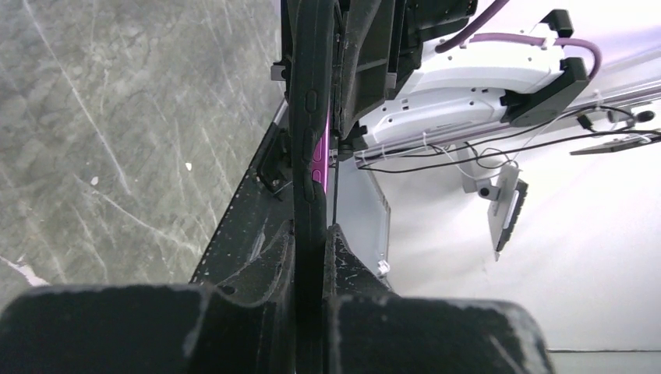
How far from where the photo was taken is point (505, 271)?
5.009 ft

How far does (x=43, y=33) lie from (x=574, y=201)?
1.39 meters

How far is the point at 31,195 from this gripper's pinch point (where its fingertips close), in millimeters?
231

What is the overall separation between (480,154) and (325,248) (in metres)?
0.85

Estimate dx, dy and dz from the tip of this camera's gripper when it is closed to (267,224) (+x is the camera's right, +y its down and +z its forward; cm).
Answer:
(-8.3, 3.3, 33.8)

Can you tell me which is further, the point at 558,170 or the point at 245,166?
the point at 558,170

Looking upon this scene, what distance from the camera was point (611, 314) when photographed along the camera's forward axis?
1.68 m

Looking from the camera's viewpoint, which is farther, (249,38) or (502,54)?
(249,38)

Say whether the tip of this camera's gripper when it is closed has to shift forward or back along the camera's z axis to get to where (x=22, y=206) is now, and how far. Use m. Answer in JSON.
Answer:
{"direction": "forward", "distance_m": 0.087}

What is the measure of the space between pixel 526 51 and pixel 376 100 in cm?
26.0

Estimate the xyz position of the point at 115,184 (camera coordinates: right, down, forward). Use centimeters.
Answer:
(-19.3, -0.4, 30.1)

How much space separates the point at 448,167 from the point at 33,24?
1.05 meters

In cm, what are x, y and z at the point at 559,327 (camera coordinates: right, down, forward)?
(129.1, 77.9, 187.0)

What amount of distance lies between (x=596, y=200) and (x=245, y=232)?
122.1 cm

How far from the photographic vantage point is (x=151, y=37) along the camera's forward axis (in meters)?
0.37

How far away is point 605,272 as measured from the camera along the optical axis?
1.42 metres

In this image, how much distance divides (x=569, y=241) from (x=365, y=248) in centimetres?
97.0

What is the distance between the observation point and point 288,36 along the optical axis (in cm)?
18.2

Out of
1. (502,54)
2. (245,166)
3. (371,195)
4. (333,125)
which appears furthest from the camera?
(371,195)

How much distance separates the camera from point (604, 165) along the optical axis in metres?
1.02

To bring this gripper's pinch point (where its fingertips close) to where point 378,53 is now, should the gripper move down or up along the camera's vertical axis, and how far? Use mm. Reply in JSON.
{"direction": "up", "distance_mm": 92}

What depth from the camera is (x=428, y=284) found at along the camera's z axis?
1.71 m

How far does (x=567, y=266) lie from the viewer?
1431 mm

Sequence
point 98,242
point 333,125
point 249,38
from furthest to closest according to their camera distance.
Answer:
point 249,38 → point 98,242 → point 333,125

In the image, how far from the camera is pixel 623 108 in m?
0.68

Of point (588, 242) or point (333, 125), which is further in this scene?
point (588, 242)

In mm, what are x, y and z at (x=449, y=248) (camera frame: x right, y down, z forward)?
(518, 255, 1453)
